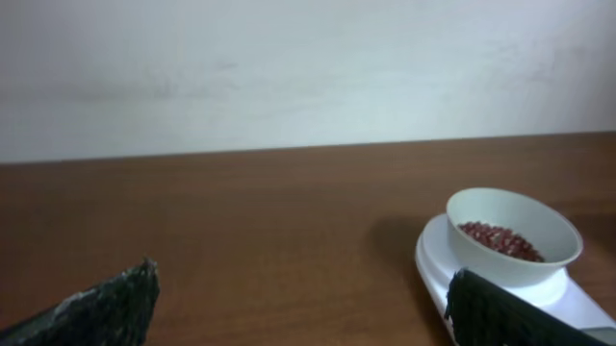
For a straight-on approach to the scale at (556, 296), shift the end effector 24.2 cm right and 16.7 cm down.
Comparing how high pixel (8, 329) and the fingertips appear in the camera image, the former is lower.
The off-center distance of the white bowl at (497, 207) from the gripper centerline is 22.3 cm right.
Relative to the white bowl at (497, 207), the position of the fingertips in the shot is lower.
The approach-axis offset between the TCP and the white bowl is 24.2 cm.
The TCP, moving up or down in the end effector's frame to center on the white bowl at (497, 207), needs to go 12.5 cm down.
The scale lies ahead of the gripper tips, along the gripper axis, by 14.7 cm.
